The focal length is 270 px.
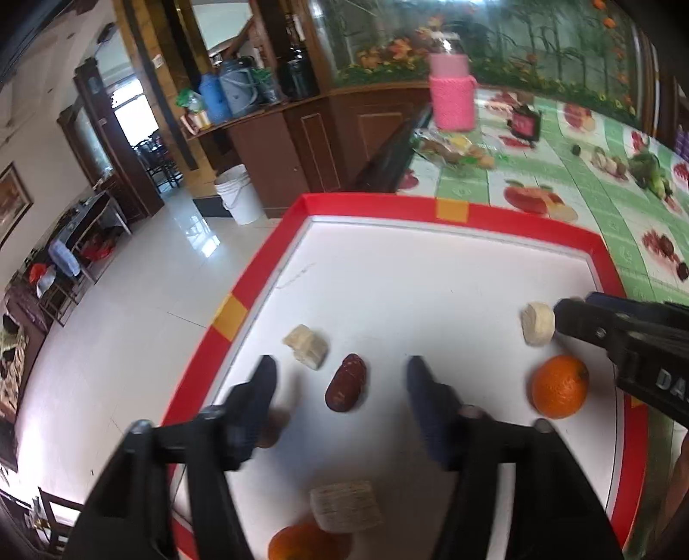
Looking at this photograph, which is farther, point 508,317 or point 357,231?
point 357,231

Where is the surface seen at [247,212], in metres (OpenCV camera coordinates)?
(-0.658, -0.549, 1.718)

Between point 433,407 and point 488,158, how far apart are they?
333mm

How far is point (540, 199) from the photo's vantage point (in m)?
0.217

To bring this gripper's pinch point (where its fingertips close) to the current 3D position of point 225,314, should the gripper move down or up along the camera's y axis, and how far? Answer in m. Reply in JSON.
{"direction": "up", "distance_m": 0.020}

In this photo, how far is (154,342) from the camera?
1.232 m

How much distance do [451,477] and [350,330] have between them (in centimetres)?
10.0

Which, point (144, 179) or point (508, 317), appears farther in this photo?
point (144, 179)

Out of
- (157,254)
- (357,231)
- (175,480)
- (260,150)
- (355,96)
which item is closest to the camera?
(175,480)

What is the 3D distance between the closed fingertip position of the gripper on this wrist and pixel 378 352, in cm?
2.5

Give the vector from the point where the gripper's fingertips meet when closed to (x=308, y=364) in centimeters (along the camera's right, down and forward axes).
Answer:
(-1.8, 0.6, 1.1)

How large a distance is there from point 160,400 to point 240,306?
4.124ft

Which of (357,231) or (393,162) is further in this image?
(393,162)

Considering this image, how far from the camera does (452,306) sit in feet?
0.504

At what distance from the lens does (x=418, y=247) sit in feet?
0.625

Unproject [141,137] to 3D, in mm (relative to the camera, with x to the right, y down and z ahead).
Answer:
(-3026, -2321, 2638)

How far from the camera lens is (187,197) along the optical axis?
259.6cm

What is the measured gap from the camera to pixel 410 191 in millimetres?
263

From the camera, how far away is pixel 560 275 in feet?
0.491

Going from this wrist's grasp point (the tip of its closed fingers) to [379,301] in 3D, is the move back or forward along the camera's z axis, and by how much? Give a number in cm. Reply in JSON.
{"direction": "forward", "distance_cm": 3.5}

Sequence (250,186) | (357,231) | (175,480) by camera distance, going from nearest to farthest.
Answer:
(175,480) < (357,231) < (250,186)

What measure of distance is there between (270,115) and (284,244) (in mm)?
1285

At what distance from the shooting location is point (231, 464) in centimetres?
6.2

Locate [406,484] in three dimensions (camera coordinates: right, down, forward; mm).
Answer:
(30, 90, 97)

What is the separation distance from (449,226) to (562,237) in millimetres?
98

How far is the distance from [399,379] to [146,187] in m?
3.717

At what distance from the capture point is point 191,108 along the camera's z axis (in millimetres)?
1184
